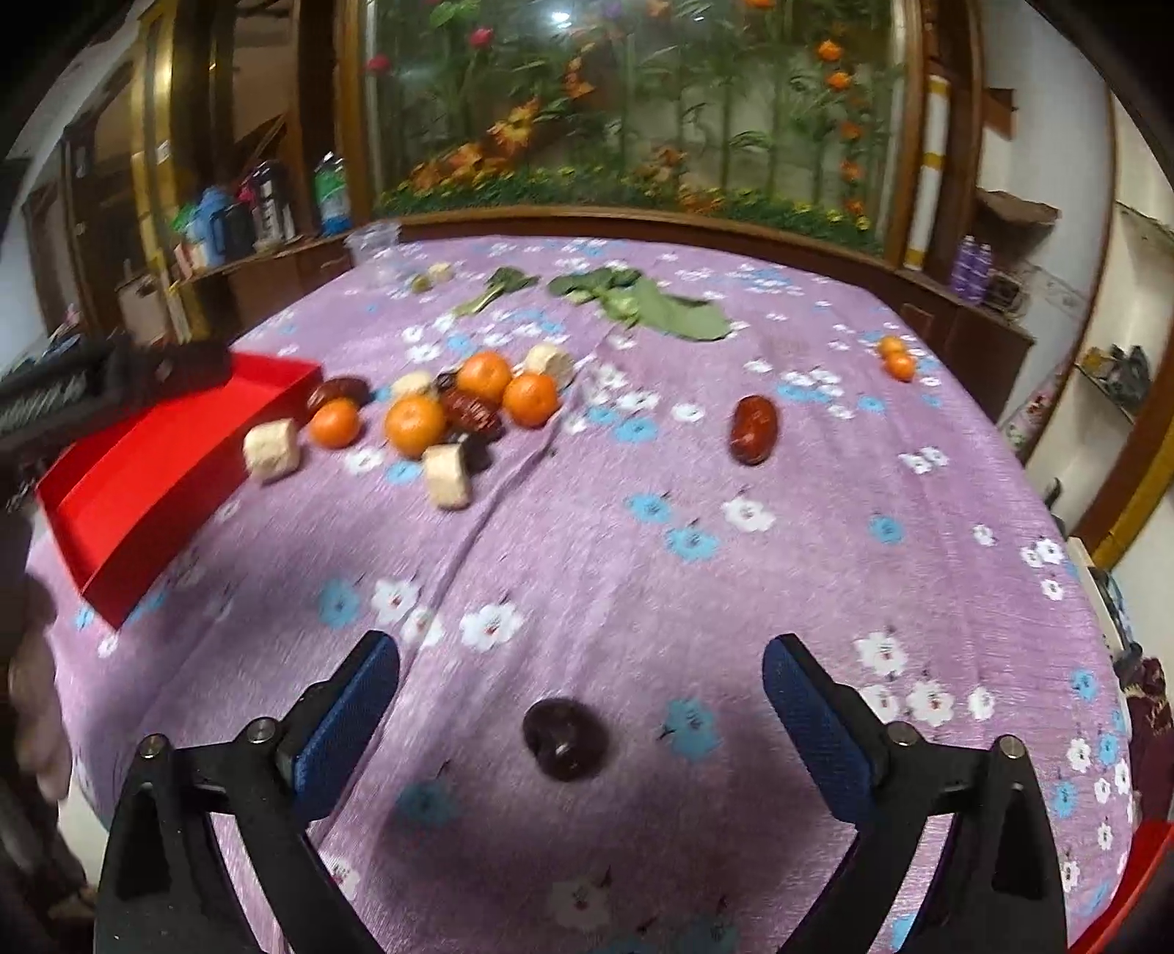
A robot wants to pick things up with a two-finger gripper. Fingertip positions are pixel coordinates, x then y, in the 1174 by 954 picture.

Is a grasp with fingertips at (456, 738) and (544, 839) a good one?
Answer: No

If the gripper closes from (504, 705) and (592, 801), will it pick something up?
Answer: Yes

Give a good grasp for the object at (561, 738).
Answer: [[492, 746], [628, 735]]

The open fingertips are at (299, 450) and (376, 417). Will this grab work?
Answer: No

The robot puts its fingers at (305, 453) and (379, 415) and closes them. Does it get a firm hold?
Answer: No

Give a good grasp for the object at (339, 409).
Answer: [[319, 461], [363, 409]]

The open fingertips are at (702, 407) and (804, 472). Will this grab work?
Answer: Yes

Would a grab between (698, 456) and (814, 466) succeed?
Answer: No

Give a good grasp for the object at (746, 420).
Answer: [[711, 431], [792, 450]]

